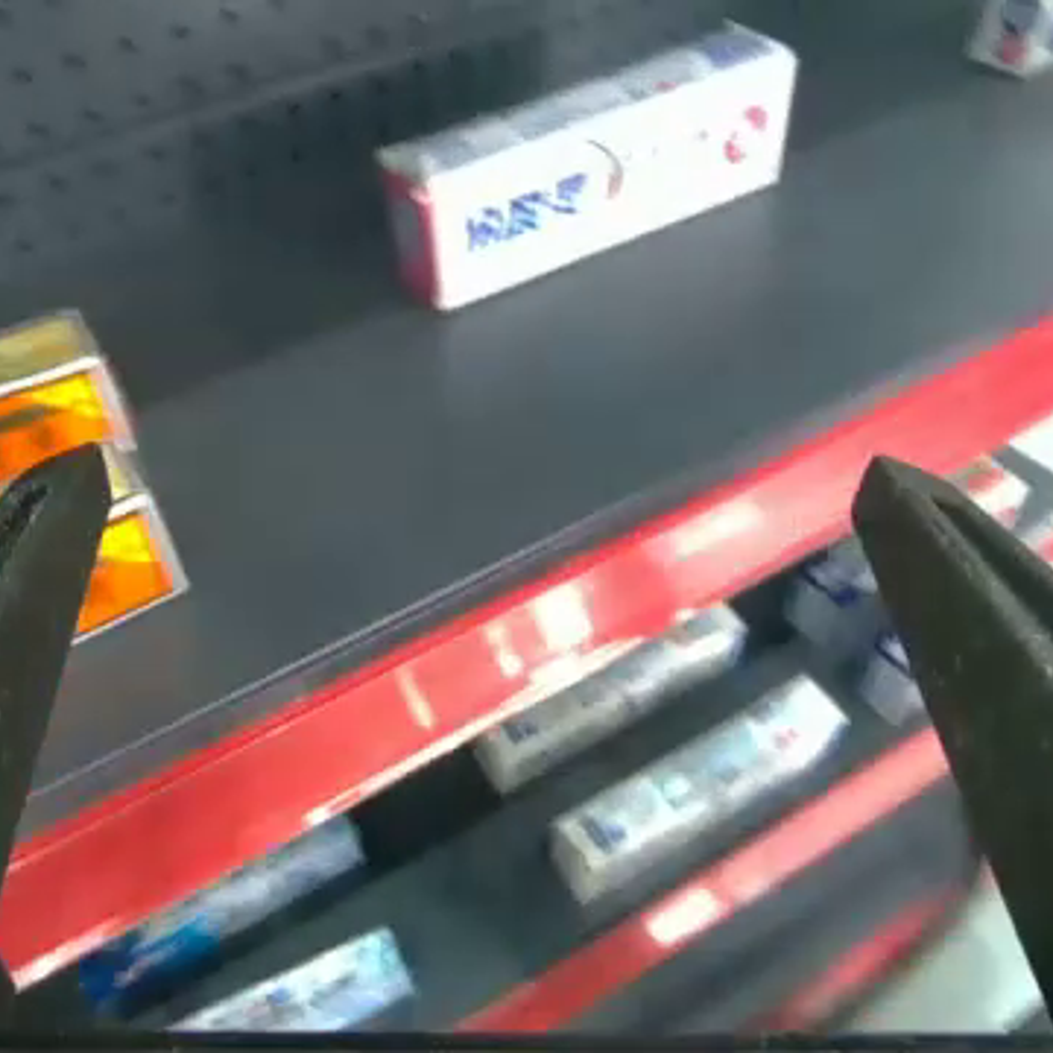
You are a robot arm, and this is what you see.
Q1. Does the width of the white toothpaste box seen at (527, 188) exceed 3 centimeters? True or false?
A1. True

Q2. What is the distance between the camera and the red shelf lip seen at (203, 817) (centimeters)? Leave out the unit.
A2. 28.1

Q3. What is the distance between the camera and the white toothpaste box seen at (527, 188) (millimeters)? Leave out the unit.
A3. 394

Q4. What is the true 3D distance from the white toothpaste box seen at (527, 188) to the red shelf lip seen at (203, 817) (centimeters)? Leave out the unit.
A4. 27.6

